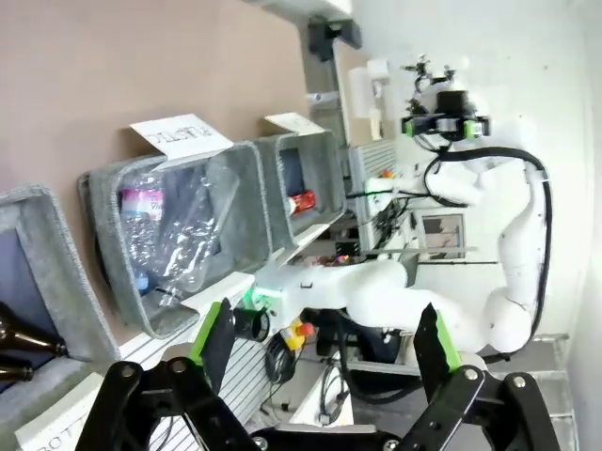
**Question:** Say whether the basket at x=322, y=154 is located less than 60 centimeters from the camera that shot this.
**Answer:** No

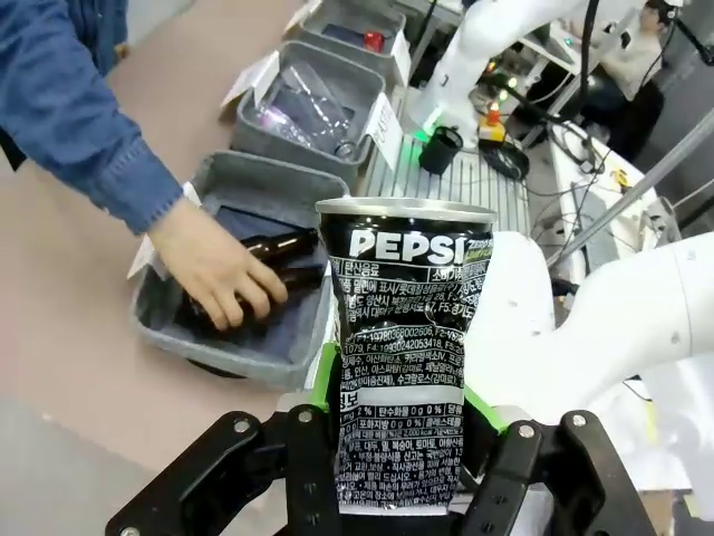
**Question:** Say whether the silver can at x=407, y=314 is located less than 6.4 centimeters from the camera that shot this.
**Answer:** No

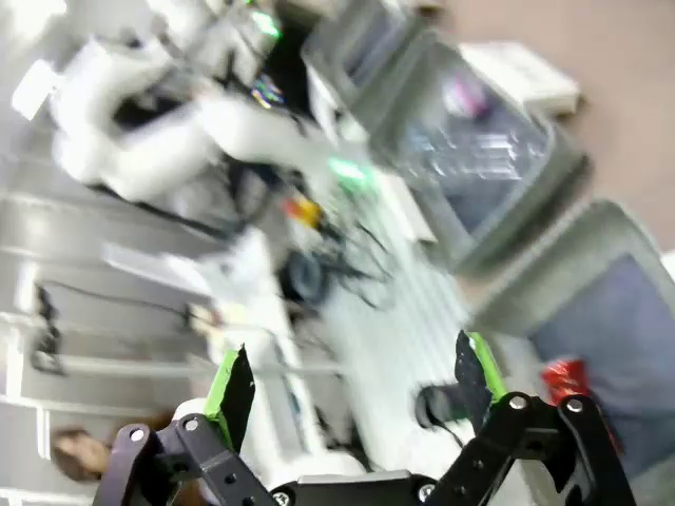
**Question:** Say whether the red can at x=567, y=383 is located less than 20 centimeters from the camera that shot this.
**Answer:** No

